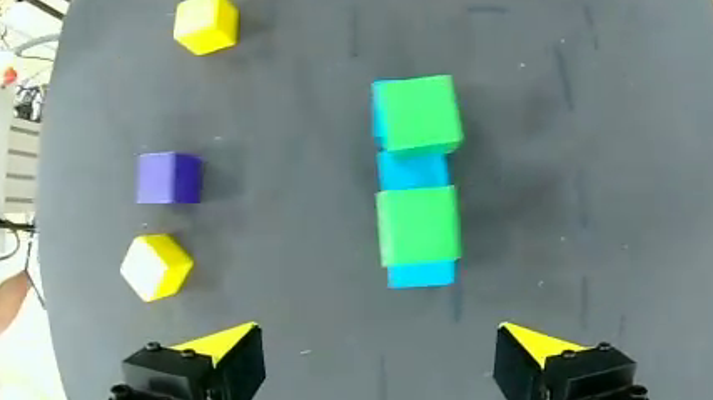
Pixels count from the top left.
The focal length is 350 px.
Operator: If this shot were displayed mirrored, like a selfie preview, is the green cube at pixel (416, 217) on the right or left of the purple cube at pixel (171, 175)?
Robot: Left
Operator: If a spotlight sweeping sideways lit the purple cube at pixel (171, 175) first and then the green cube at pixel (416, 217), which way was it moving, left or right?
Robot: Right
